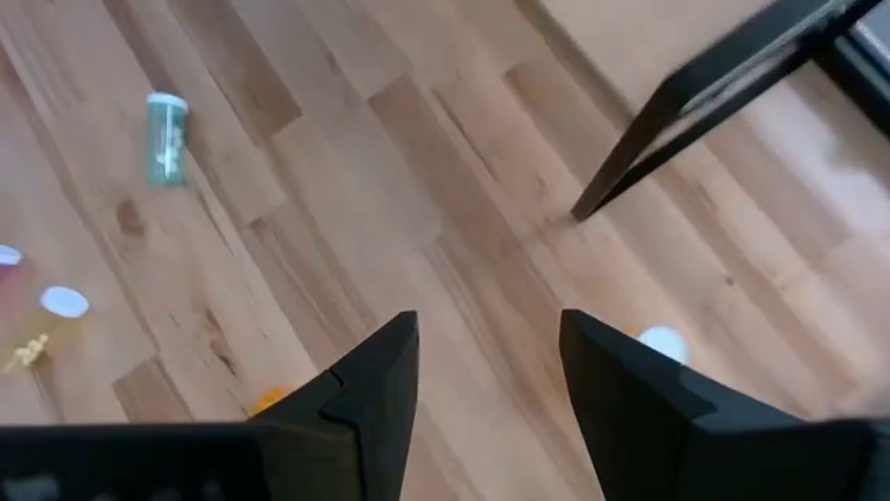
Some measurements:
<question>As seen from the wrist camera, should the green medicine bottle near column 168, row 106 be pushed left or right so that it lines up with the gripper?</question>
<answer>right</answer>
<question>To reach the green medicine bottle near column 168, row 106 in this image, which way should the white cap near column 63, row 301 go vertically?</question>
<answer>up</answer>
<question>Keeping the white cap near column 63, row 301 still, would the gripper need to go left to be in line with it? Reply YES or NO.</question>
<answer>YES</answer>
